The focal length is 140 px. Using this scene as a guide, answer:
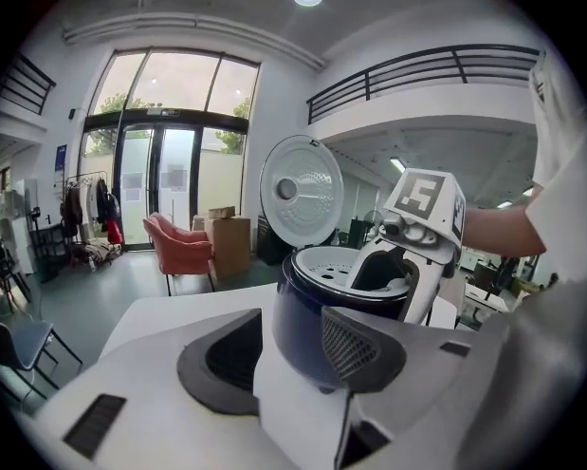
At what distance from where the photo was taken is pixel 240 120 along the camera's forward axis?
7.673 ft

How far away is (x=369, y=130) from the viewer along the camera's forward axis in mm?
1801

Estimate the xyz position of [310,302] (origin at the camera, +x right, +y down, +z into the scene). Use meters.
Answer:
(0.022, 0.085, 0.170)

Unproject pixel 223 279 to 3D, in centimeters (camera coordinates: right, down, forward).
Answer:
(-92.5, 58.8, 172.1)

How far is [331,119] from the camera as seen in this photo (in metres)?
2.168

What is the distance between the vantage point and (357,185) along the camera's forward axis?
14.811 ft

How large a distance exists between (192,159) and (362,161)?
14.209ft

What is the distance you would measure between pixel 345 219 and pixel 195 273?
4330mm

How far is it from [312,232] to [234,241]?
5.303ft

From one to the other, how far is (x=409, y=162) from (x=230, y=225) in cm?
418.0

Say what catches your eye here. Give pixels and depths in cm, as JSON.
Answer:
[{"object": "cooker", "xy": [315, 318], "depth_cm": 16.4}]

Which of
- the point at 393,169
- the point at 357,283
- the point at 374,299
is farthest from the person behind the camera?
the point at 393,169

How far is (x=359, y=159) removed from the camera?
143.88 inches

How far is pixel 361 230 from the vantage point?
14.211 ft

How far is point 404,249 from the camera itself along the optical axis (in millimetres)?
152

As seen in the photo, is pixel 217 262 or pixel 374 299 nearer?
pixel 374 299

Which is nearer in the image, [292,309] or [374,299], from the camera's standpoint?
[374,299]

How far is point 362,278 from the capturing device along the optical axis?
0.612 ft
